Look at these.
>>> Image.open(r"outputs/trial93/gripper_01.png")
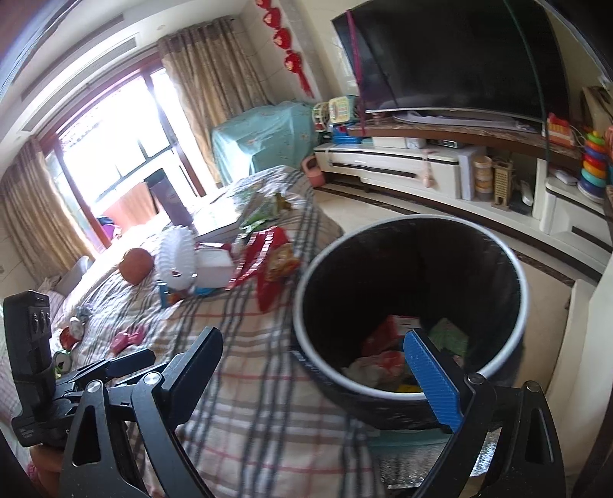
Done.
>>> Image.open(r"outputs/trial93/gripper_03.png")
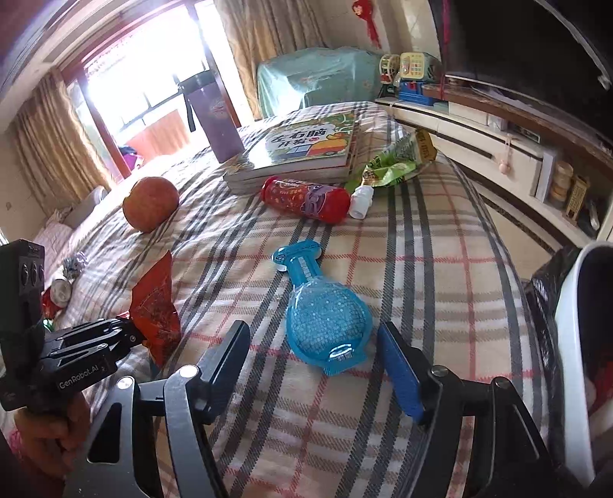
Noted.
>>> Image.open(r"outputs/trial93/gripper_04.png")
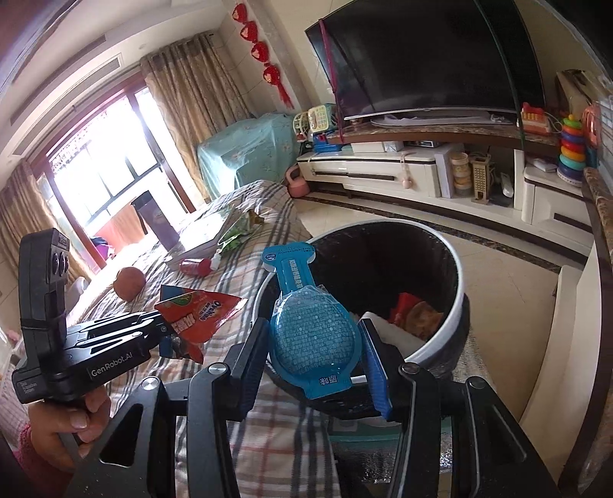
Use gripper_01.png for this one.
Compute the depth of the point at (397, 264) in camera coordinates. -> 27.1 cm
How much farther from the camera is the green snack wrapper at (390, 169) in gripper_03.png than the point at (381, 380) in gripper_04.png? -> 11.0 cm
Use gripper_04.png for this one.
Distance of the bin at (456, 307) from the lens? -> 14.2 cm
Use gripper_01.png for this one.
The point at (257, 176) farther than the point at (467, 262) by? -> 47.0 cm
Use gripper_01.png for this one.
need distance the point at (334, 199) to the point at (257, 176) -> 95.8 cm
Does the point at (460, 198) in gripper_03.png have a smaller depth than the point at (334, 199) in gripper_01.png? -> Yes
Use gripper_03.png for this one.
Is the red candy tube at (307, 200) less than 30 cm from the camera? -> Yes
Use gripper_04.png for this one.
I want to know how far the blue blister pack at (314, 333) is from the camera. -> 10.3 cm
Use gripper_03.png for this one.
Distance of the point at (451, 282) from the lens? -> 12.7 cm
